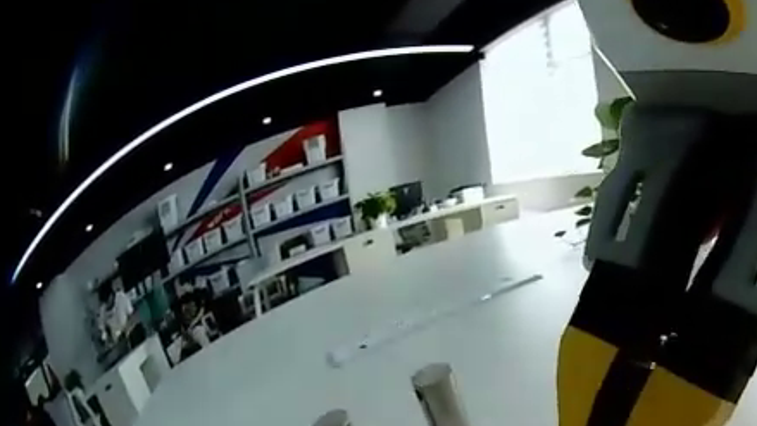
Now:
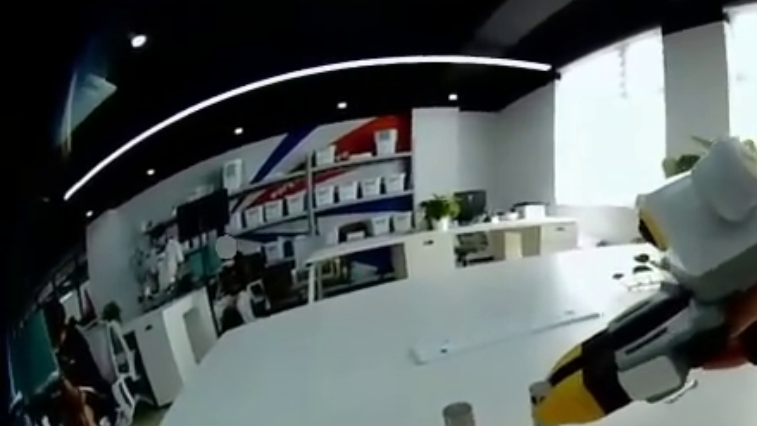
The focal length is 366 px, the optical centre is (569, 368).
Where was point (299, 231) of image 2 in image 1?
[241, 257]
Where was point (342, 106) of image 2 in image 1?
[267, 121]
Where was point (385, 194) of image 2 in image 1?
[321, 202]
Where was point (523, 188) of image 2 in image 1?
[458, 173]
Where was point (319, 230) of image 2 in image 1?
[261, 251]
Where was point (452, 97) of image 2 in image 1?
[377, 93]
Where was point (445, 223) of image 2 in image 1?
[383, 220]
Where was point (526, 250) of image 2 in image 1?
[467, 231]
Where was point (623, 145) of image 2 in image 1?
[555, 114]
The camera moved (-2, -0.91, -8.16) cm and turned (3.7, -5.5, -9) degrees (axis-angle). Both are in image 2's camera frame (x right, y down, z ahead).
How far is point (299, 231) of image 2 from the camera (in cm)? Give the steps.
Same point in image 1: (241, 257)
Lens distortion: too large to triangulate
Estimated depth ~ 353.4 cm
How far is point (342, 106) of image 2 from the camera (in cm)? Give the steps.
Same point in image 1: (267, 121)
Lens distortion: too large to triangulate
Estimated depth ~ 321.2 cm
